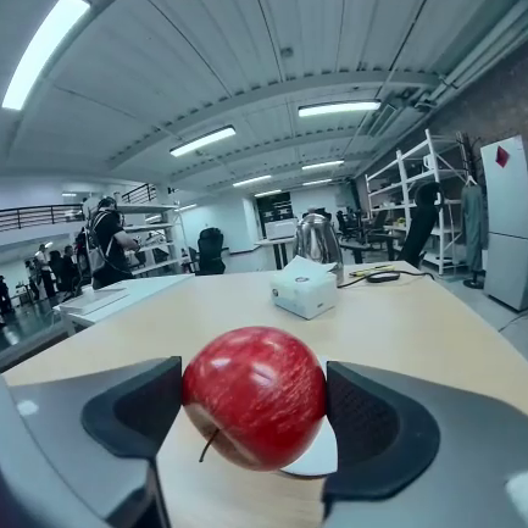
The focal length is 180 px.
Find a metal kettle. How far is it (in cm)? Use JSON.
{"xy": [317, 239], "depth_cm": 47.8}
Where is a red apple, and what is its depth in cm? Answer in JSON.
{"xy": [255, 385], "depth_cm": 6.6}
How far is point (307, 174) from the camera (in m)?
4.756
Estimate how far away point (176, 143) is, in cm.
292.5
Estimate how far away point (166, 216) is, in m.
4.245
